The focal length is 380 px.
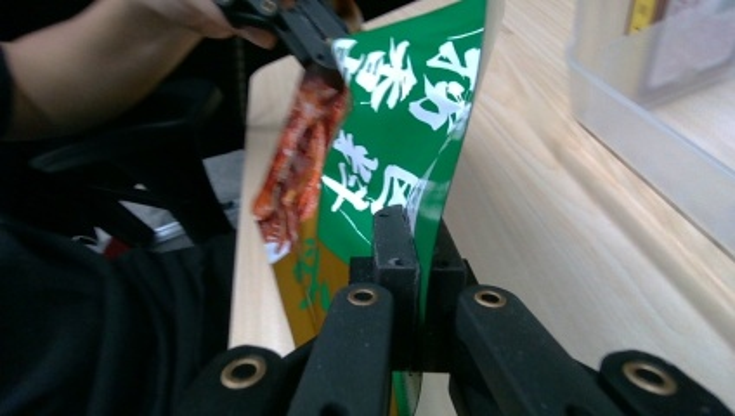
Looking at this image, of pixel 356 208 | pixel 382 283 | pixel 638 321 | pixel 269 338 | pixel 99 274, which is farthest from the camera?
pixel 99 274

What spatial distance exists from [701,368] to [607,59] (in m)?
0.189

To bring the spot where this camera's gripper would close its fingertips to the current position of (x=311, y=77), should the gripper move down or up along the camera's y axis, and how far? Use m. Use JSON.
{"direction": "up", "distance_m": 0.076}

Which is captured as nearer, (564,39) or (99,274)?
(99,274)

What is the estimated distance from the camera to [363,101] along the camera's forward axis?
136mm

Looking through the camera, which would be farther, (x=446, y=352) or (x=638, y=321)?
(x=638, y=321)

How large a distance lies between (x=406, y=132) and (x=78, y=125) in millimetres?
413

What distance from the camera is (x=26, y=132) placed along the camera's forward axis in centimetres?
36.8

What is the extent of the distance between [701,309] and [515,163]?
0.421 ft

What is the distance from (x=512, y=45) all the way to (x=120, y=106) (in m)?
0.385

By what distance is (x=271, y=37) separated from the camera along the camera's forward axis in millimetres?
193

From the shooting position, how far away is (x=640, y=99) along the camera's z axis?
0.242 meters

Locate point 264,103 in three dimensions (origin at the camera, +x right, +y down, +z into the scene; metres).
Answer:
(-0.119, -0.121, 0.433)

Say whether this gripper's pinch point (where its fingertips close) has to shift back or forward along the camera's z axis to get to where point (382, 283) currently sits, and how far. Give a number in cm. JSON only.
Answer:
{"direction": "back", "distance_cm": 3.5}

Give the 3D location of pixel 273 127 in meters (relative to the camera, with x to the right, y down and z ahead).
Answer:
(-0.099, -0.085, 0.395)

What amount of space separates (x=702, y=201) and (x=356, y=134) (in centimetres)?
17.2

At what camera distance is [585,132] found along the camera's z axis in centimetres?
25.8

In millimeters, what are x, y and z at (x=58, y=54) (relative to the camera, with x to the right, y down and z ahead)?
(-268, -133, 325)

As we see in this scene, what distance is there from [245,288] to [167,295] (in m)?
0.109

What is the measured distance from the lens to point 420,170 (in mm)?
97

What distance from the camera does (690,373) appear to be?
156 millimetres

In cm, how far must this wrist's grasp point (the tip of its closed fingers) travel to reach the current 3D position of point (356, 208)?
2.2

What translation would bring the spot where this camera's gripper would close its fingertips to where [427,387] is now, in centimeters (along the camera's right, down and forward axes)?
(2.1, 8.3, 7.4)

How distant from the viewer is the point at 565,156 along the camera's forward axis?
9.86 inches

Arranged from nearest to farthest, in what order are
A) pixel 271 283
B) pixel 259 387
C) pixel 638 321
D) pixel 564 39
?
pixel 259 387 < pixel 638 321 < pixel 271 283 < pixel 564 39

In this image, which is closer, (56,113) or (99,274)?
(99,274)

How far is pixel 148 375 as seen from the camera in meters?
0.277
